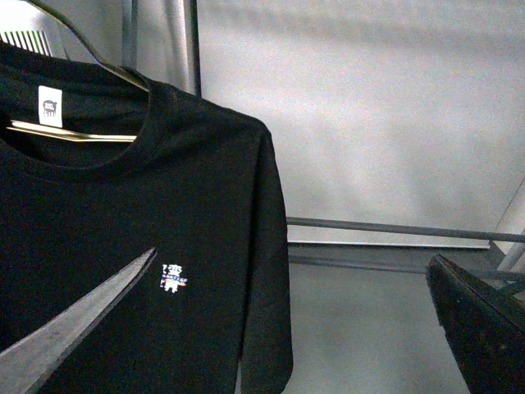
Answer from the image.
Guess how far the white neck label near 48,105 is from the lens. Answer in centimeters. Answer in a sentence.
Measured from the camera, the white neck label near 48,105 is 27.4 centimeters away.

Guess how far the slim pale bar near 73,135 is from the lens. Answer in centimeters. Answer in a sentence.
Measured from the camera, the slim pale bar near 73,135 is 28.3 centimeters away.

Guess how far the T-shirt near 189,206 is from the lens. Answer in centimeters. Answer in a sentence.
Measured from the camera, the T-shirt near 189,206 is 32.6 centimeters away.

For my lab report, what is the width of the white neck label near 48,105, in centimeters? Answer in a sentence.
For the white neck label near 48,105, the width is 1.9 centimeters.

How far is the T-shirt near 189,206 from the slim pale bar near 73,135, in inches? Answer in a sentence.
Measured point to point, the T-shirt near 189,206 and the slim pale bar near 73,135 are 4.7 inches apart.

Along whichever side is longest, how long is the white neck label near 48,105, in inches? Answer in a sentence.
Tip to tip, the white neck label near 48,105 measures about 1.3 inches.

